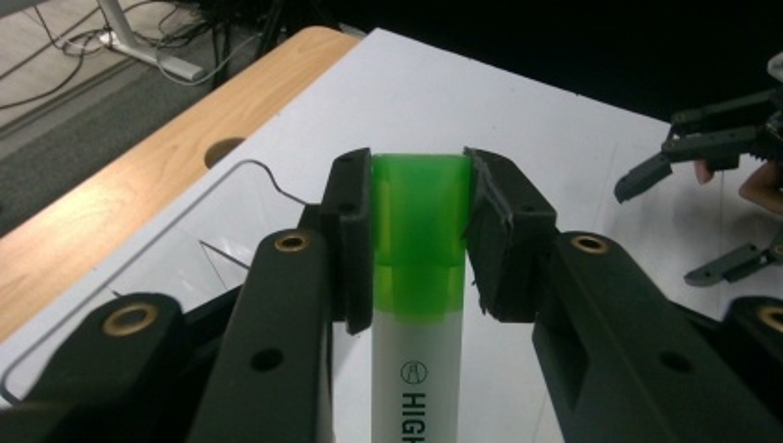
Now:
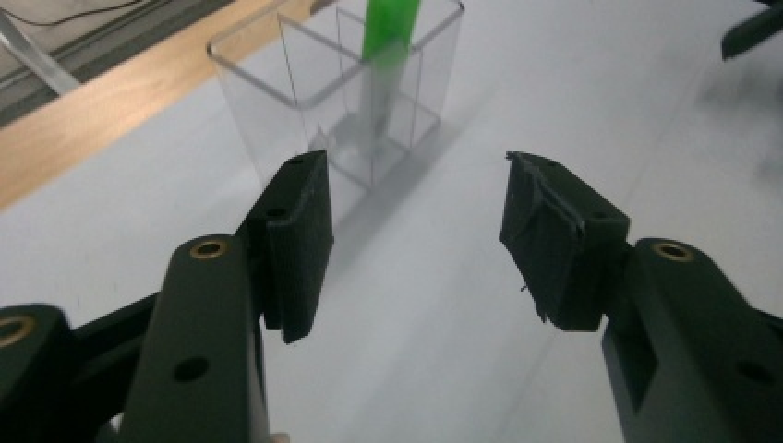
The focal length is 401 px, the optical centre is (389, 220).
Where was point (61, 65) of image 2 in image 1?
out of view
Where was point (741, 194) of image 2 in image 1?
hidden
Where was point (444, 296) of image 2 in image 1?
out of view
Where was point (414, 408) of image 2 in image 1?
out of view
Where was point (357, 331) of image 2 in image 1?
out of view
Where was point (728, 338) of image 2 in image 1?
on the gripper
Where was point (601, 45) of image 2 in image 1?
hidden
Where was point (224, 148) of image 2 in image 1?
hidden
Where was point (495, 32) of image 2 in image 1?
hidden
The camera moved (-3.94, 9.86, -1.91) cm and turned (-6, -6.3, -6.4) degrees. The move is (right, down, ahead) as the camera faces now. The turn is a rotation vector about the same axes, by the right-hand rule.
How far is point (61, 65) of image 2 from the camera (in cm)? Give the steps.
In image 1: out of view, so can't triangulate
Estimated depth ≈ 128.3 cm
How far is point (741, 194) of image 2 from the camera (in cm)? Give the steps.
In image 1: hidden, so can't triangulate
Estimated depth ≈ 26.1 cm
